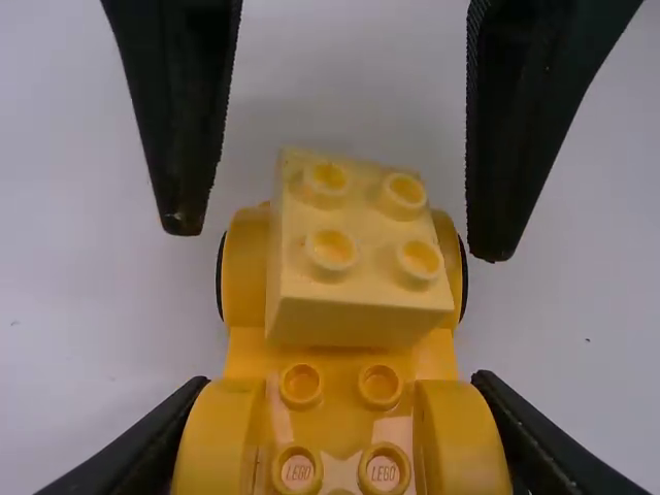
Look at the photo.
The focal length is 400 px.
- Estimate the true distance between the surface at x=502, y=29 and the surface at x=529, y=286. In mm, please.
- 74 mm.
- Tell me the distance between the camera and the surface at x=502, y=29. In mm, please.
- 99 mm.
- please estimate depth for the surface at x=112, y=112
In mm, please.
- 172 mm.
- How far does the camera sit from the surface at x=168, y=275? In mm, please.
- 124 mm.
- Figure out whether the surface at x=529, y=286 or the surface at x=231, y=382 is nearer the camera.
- The surface at x=231, y=382.
